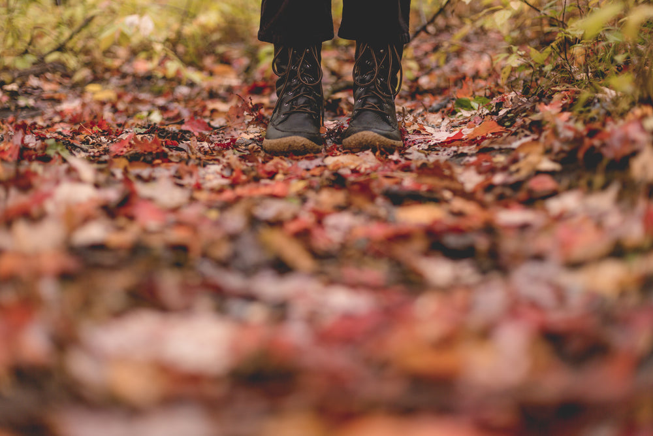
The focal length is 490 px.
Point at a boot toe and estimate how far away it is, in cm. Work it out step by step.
Position in the image: (371, 142)
Edge pixels: (342, 141), (403, 142)
Apparent size = √((403 − 342)² + (142 − 141)²) = 61 px
Physical size ≈ 10.7 cm
Distance = focal length × physical size ÷ apparent size = 490 × 10.7 ÷ 61 = 86.0 cm
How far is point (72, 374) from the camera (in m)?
0.431
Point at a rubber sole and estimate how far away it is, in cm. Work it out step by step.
Position in the image: (290, 146)
Edge pixels: (262, 145), (321, 146)
Apparent size = √((321 − 262)² + (146 − 145)²) = 59 px
Physical size ≈ 10.5 cm
Distance = focal length × physical size ÷ apparent size = 490 × 10.5 ÷ 59 = 87.2 cm
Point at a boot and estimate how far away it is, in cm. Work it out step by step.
Position in the image: (296, 102)
Edge pixels: (292, 151), (300, 48)
Apparent size = √((300 − 292)² + (151 − 48)²) = 103 px
Physical size ≈ 19.2 cm
Distance = focal length × physical size ÷ apparent size = 490 × 19.2 ÷ 103 = 91.3 cm
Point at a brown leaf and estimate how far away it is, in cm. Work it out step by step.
Position in the image: (288, 250)
Edge pixels: (261, 230), (315, 269)
Apparent size = √((315 − 261)² + (269 − 230)²) = 67 px
Physical size ≈ 7.6 cm
Distance = focal length × physical size ÷ apparent size = 490 × 7.6 ÷ 67 = 55.6 cm
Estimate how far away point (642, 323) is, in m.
0.451
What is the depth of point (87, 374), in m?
0.429
